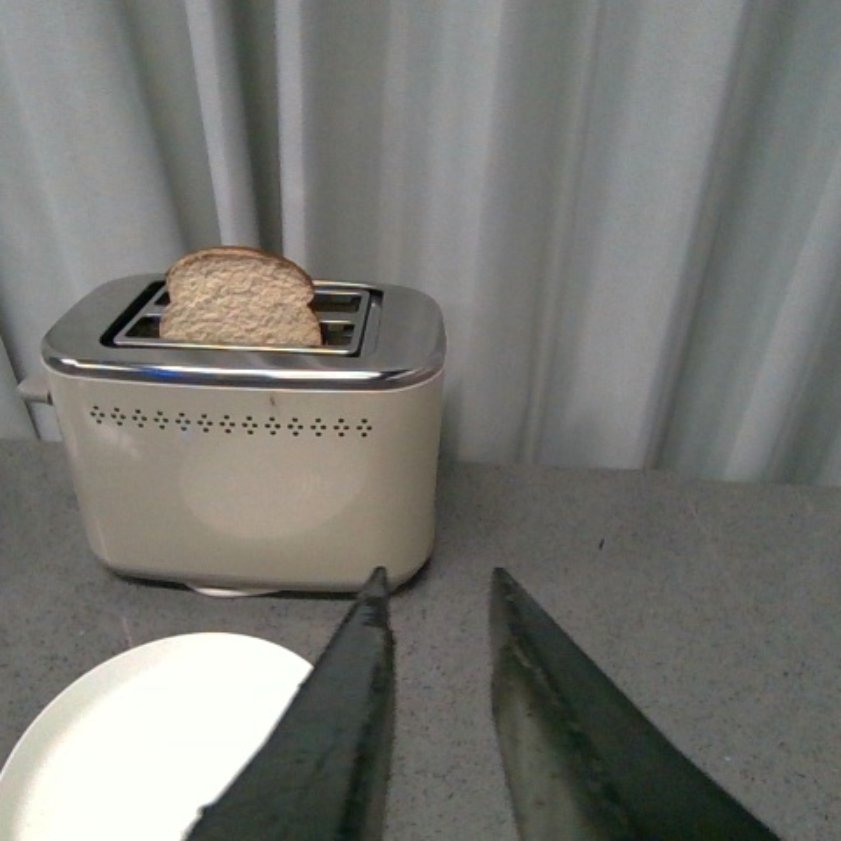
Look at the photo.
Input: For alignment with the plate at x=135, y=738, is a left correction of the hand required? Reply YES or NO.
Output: YES.
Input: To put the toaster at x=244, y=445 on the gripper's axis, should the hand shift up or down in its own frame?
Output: down
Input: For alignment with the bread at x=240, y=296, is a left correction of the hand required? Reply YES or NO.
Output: YES.
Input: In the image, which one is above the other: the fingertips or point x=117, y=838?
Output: The fingertips.
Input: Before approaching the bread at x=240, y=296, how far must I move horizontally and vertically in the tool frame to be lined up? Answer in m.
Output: left by 0.086 and down by 0.076
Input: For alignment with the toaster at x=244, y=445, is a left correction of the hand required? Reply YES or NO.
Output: YES.
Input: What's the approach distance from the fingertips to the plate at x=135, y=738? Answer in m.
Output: 0.177
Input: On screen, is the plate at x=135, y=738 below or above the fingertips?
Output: Below.
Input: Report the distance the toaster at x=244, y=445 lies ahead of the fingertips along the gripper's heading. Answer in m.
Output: 0.281
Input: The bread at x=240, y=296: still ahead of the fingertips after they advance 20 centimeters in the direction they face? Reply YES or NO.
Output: YES.
